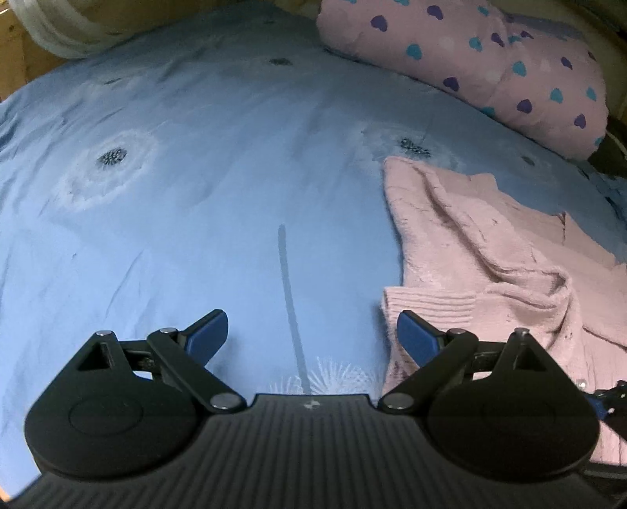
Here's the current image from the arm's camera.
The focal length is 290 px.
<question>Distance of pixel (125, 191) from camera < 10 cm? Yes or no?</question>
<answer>No</answer>
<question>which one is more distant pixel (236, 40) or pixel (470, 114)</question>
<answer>pixel (236, 40)</answer>
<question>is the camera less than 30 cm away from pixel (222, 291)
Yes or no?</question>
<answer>Yes</answer>
